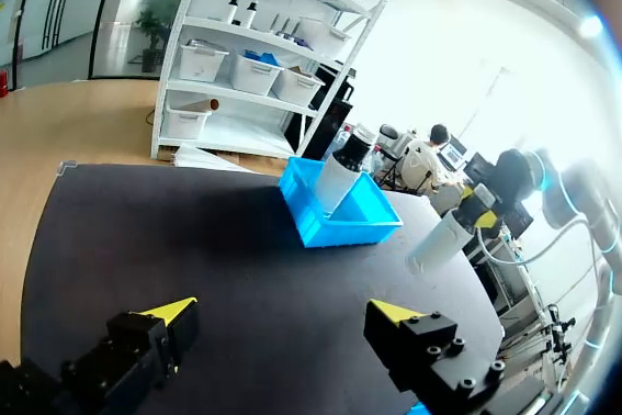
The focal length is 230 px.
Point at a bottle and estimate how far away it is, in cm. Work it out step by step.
Pixel: (340, 174)
Opposite edges: (327, 159), (357, 178)
Size in pixels = sqrt((357 - 327)**2 + (178 - 159)**2) = 36 px
Real size ~ 5.9 cm
Distance from the camera = focal length * real size / size in pixels = 230 * 5.9 / 36 = 37.7 cm
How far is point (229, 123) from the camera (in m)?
1.780
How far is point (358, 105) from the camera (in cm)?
212.8
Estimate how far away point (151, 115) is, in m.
1.760
